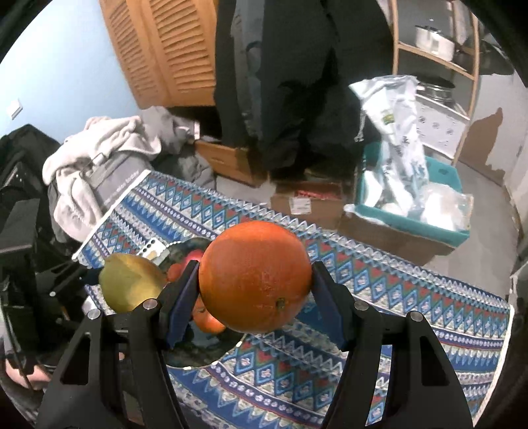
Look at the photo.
Guess how far the patterned cloth is from the lens.
About 0.225 meters from the camera.
For this image, determine the depth of the big orange at column 255, row 270.
Approximately 0.091 meters.
Find the distance between the pear and the camera.
Around 0.151 meters.
how far away is the teal crate from the camera in this shot
Roughly 0.496 meters.
Is the breadth of the big orange at column 255, row 270 smaller than 0.09 meters? Reply YES or NO.
YES
